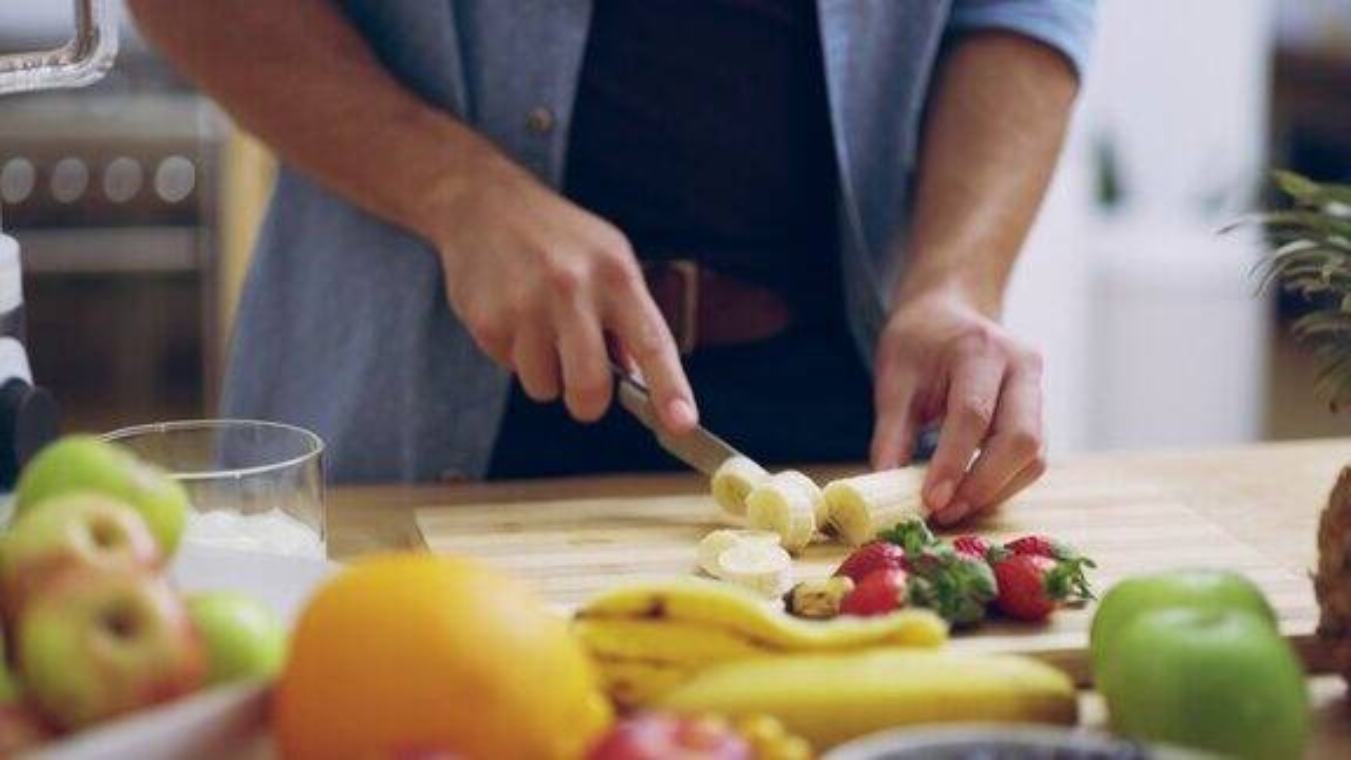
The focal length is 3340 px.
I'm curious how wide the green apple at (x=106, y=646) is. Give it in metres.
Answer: 0.064 metres
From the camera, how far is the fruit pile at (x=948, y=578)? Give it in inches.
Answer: 59.5 inches
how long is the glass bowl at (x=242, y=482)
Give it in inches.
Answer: 4.2 inches
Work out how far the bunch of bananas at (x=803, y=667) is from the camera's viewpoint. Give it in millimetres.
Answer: 1308 millimetres
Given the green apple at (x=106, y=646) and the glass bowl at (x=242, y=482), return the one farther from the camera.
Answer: The glass bowl
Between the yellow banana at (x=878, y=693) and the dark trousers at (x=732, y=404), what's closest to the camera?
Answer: The yellow banana
